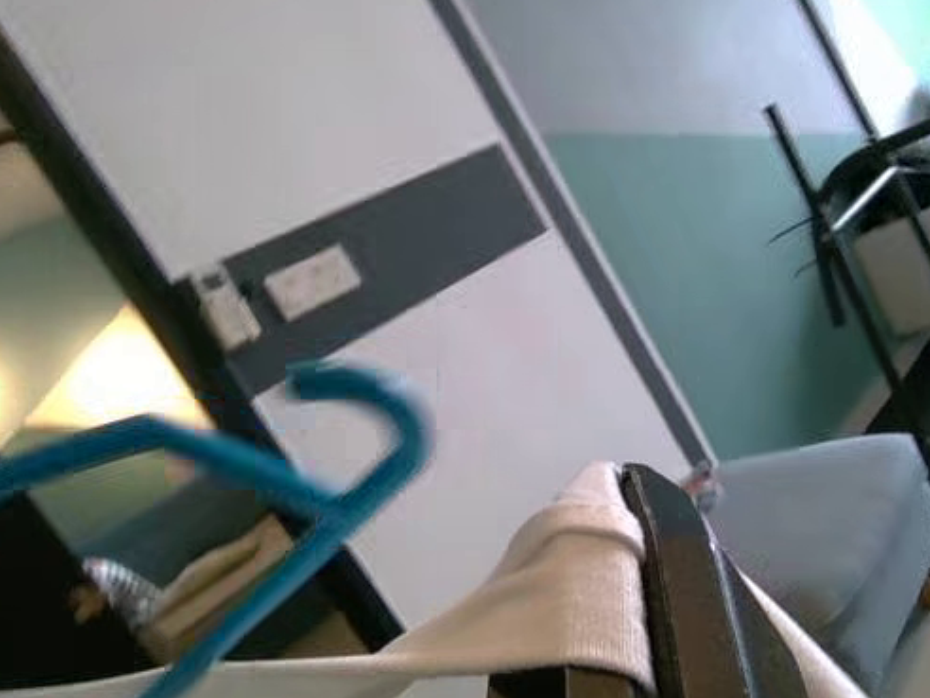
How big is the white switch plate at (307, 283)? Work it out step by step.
Real size ≈ 14.1 cm
Opposite edges: (274, 300), (350, 262)
Size in the image = √((350 − 274)² + (300 − 262)²) = 85 px
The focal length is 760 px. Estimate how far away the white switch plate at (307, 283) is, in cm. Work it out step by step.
Depth = focal length × real size / size in the image = 760 × 14.1 / 85 = 126.1 cm
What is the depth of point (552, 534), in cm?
8.6
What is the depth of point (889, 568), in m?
1.138
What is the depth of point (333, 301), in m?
1.234
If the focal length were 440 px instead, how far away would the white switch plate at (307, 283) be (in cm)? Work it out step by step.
Depth = focal length × real size / size in the image = 440 × 14.1 / 85 = 73.0 cm
